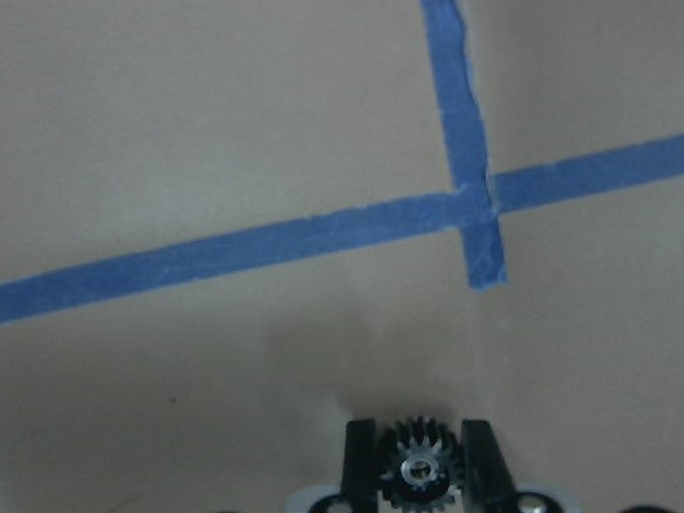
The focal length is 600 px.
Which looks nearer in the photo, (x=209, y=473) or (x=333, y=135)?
(x=333, y=135)

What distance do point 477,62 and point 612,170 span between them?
0.140ft

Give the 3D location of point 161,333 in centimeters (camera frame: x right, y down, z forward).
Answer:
(-4.5, 1.9, 15.4)

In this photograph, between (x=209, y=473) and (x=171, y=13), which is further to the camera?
(x=209, y=473)

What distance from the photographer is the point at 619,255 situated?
0.489 ft

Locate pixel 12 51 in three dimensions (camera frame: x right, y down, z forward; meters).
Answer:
(-0.074, -0.046, 0.138)

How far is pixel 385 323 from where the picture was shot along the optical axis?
0.15 m

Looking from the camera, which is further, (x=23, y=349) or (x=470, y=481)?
(x=23, y=349)

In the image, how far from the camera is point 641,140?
5.61 inches

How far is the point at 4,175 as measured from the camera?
0.14 metres

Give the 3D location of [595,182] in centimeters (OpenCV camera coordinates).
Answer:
(6.2, -1.8, 14.5)

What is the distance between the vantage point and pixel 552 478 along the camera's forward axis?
164 millimetres

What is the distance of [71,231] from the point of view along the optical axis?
0.15 metres

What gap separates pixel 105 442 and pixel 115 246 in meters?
0.05

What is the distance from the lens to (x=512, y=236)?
0.485 ft

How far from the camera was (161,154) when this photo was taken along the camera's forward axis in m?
0.14

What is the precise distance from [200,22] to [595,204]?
0.10 m

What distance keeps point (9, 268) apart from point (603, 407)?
15.5 cm

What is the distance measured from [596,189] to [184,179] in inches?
3.95

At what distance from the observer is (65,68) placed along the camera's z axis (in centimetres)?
13.9

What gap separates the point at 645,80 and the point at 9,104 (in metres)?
0.15
